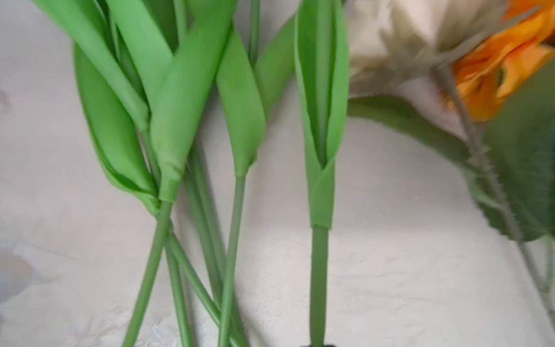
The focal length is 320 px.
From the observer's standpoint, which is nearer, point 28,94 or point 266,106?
point 266,106

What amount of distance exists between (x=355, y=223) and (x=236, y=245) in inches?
2.56

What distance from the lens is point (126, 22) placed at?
155 mm

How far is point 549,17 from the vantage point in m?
0.134

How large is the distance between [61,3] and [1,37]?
7.0 centimetres

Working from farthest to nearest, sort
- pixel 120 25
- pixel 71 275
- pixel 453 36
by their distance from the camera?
pixel 71 275 → pixel 120 25 → pixel 453 36

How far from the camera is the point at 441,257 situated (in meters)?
0.170

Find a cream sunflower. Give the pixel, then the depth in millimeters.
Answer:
(422, 18), 120 millimeters

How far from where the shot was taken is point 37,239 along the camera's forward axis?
17.9cm

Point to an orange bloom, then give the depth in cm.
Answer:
(517, 39), 14.1 cm

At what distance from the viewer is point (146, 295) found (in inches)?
6.35

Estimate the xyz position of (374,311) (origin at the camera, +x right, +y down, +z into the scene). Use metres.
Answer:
(0.053, 0.070, 0.168)

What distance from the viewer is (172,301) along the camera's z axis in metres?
0.173

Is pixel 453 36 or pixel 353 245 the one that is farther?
pixel 353 245

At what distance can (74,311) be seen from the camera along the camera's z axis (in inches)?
6.85

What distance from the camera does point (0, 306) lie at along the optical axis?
0.576 feet

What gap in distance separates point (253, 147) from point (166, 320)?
95 mm

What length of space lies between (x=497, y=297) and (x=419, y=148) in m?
0.091

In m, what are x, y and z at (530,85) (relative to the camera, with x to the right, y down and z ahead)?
(0.120, -0.039, 0.140)
